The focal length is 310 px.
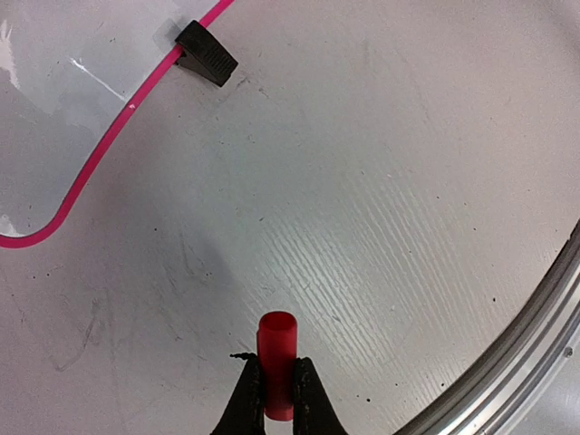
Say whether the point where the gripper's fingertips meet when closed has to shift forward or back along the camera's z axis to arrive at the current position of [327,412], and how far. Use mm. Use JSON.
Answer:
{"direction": "back", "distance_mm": 31}

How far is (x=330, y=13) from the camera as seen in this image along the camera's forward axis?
165mm

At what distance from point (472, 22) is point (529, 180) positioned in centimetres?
13.8

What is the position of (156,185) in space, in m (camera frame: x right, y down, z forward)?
(-0.065, -0.014, 0.149)

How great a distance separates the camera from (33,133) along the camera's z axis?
9.2cm

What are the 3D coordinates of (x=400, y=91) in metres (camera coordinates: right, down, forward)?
(0.073, -0.075, 0.172)

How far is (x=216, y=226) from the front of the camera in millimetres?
154

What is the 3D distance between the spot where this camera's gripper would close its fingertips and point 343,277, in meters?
0.080

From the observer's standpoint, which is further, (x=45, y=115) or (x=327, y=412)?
(x=45, y=115)

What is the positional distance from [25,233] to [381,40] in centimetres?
22.7

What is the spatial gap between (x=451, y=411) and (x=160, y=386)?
0.674 feet

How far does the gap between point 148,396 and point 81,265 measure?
0.278 ft

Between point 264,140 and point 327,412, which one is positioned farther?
point 264,140

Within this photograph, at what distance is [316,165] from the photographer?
0.163 meters

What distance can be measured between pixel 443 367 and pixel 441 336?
27mm

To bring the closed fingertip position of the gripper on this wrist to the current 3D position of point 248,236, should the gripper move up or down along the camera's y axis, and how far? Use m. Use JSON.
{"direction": "up", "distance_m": 0.039}

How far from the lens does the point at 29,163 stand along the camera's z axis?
0.316 feet

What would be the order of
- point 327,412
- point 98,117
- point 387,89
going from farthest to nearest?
point 387,89, point 98,117, point 327,412

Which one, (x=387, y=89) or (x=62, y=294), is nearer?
(x=62, y=294)

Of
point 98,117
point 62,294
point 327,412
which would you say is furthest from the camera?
point 62,294

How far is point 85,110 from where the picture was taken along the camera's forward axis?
107 mm

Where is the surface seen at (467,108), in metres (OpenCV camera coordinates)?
(0.130, -0.073, 0.182)

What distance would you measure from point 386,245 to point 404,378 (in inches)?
3.68

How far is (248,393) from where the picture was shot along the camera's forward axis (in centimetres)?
7.0

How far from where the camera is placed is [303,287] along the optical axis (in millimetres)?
162

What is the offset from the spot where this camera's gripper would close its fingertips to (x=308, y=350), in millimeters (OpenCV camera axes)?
(14, 26, 68)

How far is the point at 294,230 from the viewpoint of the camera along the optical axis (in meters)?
0.161
